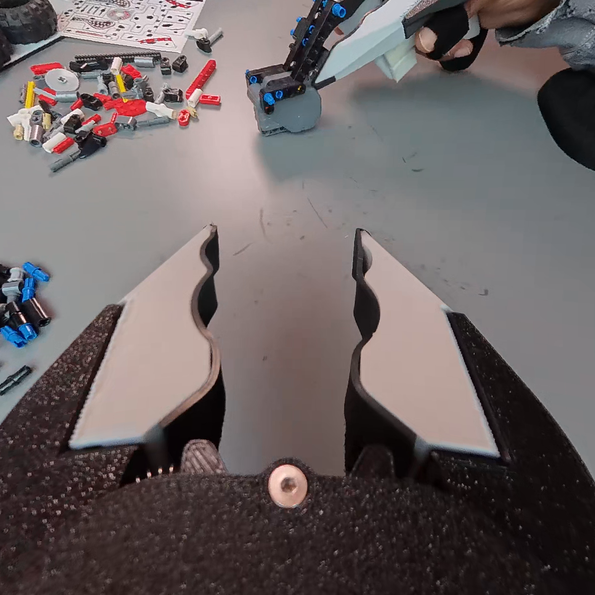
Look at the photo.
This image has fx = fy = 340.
The camera sees point 160,304 at a depth of 92 millimeters.
The camera sees point 560,306 at a depth of 207 millimeters.
The camera sees point 292,268 at a depth of 207 millimeters.
The camera sees point 516,283 at a depth of 212 millimeters.
The camera sees point 450,123 at a depth of 273 millimeters.
